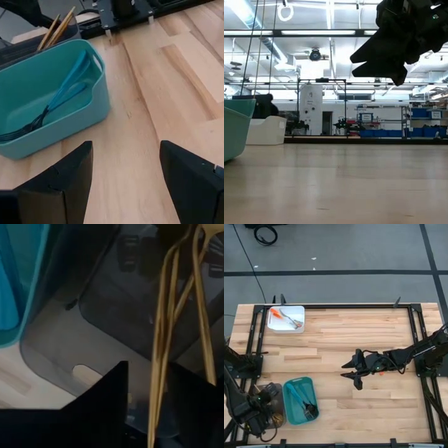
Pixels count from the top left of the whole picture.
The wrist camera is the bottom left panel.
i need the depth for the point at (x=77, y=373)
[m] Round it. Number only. 0.27
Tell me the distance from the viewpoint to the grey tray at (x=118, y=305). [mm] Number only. 204
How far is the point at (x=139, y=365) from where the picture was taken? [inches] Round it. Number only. 9
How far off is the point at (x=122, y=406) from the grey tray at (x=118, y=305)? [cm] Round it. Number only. 14
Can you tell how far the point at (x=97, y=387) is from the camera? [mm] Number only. 74
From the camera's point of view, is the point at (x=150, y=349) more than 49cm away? nope
